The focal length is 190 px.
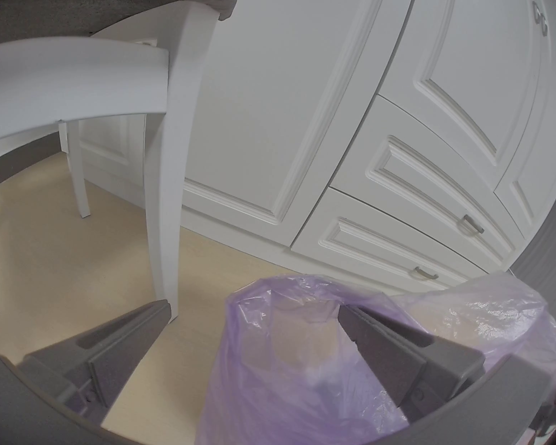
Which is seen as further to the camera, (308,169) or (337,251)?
(337,251)

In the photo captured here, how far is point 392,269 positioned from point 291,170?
0.388m

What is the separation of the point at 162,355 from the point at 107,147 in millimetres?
497

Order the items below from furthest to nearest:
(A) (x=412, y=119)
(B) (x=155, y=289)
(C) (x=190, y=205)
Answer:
(C) (x=190, y=205) → (A) (x=412, y=119) → (B) (x=155, y=289)

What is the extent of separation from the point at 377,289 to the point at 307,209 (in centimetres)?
35.9

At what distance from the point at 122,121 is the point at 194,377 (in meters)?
0.540

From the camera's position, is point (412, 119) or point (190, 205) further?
point (190, 205)

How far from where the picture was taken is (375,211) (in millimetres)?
370

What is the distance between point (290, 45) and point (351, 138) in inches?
7.14

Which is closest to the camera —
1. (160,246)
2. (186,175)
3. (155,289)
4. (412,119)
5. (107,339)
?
(107,339)

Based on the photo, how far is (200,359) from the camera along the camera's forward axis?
0.866 feet

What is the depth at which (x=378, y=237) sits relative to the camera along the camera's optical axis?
0.412 metres

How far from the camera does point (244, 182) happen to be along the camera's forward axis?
0.365 m

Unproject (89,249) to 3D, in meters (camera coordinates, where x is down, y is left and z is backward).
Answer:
(0.069, 0.423, -0.293)

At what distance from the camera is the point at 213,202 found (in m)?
0.398

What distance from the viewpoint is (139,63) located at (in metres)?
0.059

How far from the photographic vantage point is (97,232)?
13.05 inches

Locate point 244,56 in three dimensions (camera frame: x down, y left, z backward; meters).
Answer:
(-0.266, 0.047, -0.229)

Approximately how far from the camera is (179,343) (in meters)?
0.267

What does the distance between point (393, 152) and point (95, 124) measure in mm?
678

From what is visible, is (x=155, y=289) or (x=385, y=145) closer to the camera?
(x=155, y=289)

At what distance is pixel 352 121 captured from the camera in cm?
27.7

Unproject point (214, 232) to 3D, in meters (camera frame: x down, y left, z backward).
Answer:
(0.025, 0.162, -0.461)
